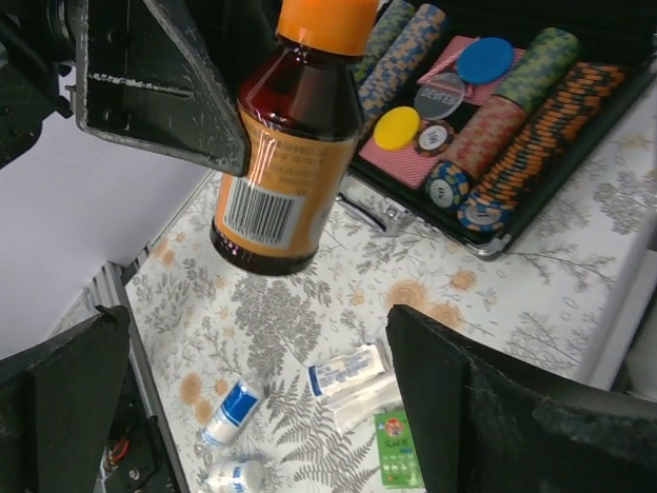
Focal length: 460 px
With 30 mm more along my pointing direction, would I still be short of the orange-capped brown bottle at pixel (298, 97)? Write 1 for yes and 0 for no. 1
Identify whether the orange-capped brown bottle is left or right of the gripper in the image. Right.
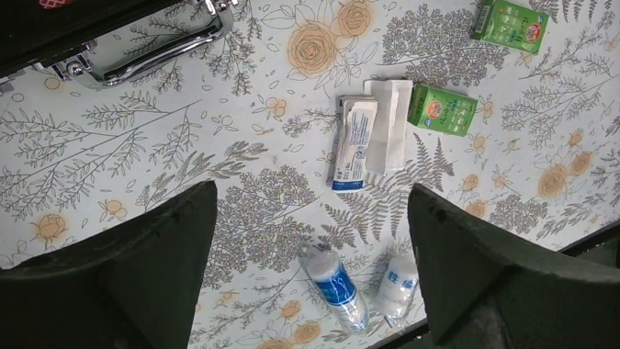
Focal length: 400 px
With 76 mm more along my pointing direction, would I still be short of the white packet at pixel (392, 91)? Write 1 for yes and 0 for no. 1
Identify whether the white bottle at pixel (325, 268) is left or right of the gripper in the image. Right.
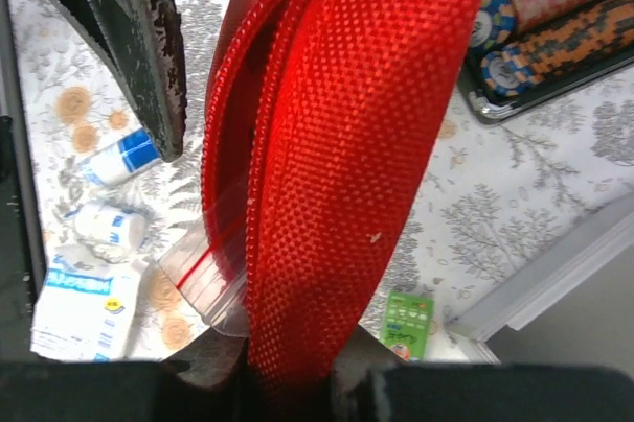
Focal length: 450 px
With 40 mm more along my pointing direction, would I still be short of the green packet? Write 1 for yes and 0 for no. 1
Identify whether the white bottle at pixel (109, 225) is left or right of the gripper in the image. Left.
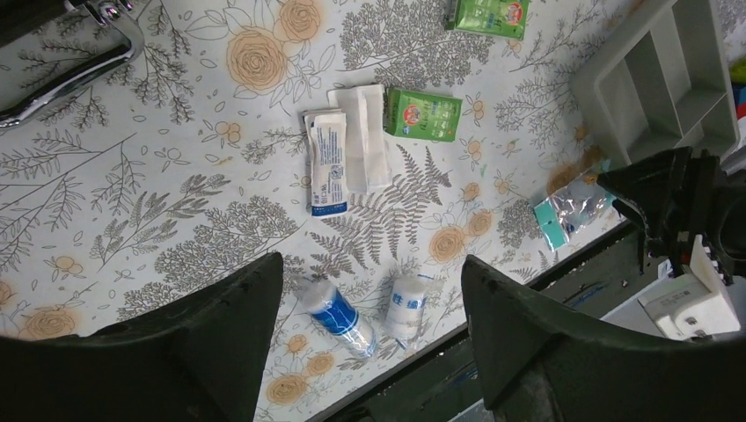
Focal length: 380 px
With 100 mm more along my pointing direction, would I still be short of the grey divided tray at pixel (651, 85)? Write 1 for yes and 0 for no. 1
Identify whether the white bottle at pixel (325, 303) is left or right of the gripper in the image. Left.
